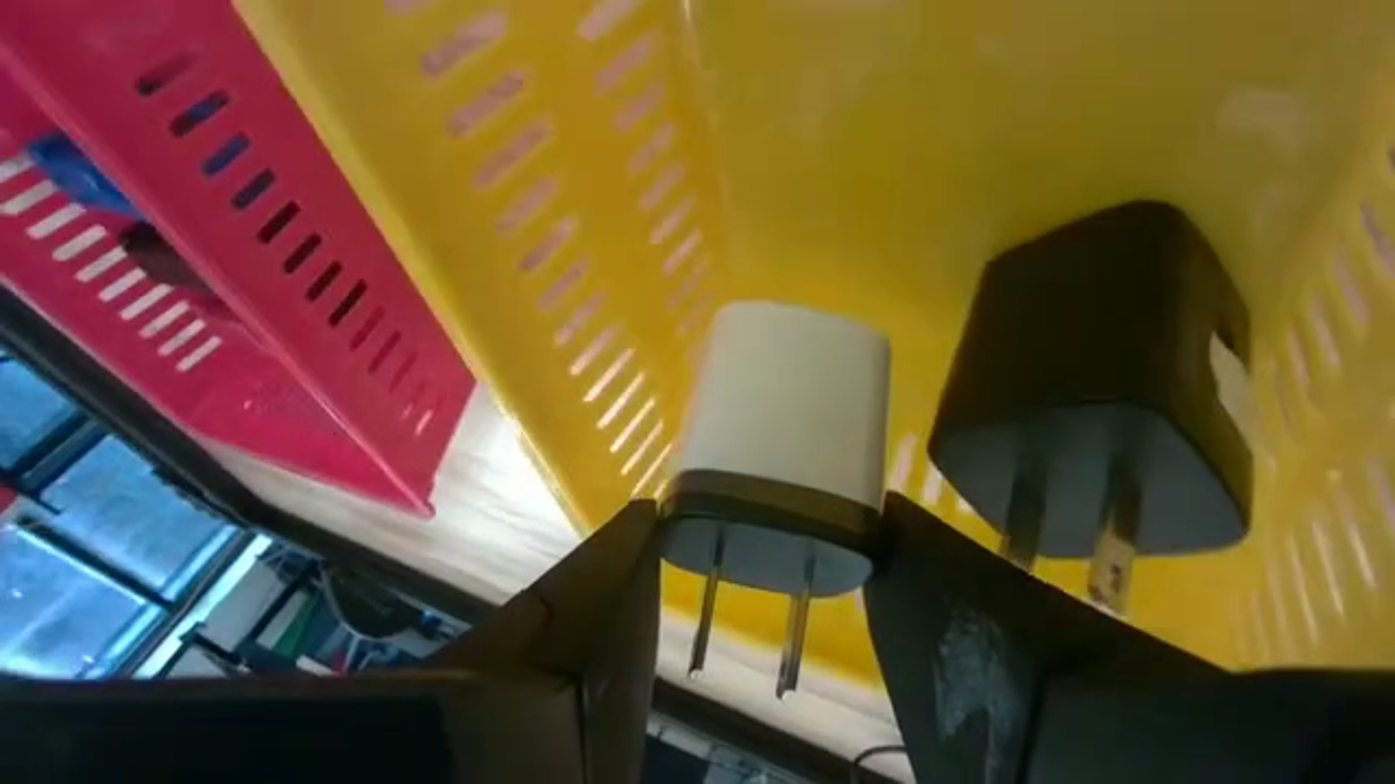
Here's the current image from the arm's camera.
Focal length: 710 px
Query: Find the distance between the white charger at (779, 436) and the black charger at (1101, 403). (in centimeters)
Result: ~3.8 cm
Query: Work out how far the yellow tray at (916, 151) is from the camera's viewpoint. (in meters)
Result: ~0.112 m
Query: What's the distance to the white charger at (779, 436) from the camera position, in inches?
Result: ~3.5 in
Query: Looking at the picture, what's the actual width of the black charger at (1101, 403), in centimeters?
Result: ~4.8 cm
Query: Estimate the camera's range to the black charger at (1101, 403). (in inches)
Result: ~3.3 in
